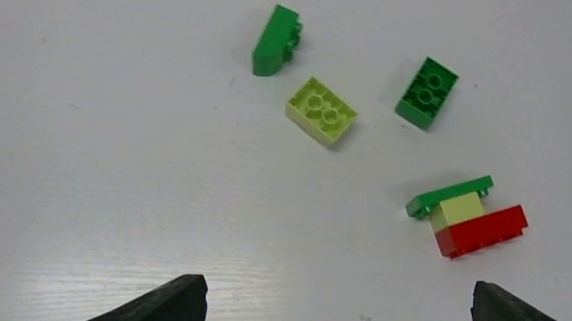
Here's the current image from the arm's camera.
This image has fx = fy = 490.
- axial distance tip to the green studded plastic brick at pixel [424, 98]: 25.9 cm.
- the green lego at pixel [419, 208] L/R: Right.
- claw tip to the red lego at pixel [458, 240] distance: 23.0 cm.
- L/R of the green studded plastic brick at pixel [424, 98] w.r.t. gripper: Right.
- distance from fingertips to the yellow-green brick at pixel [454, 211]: 23.5 cm.
